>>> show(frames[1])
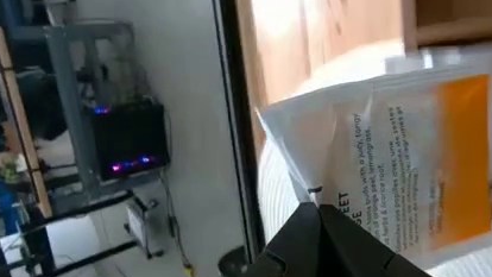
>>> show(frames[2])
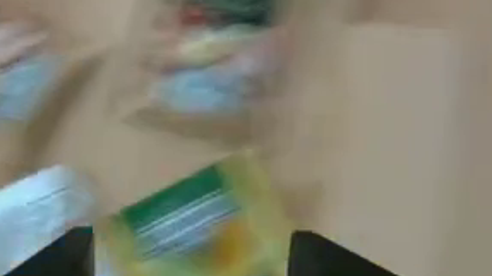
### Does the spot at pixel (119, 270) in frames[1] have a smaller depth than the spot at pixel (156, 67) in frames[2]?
No.

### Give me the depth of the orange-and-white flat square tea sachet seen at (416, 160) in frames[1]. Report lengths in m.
0.1 m.

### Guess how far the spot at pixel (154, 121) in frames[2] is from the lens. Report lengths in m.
0.2 m.

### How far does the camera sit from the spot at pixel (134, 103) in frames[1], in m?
2.7 m.

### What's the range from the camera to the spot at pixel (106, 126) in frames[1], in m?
2.6 m.

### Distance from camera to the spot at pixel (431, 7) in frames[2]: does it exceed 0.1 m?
Yes.

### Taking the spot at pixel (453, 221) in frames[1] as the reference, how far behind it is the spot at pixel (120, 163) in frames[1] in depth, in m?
2.6 m.

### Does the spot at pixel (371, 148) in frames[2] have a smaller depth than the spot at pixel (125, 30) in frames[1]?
Yes.

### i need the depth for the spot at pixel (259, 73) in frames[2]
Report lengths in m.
0.2 m.

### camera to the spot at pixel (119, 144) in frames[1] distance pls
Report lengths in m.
2.7 m.

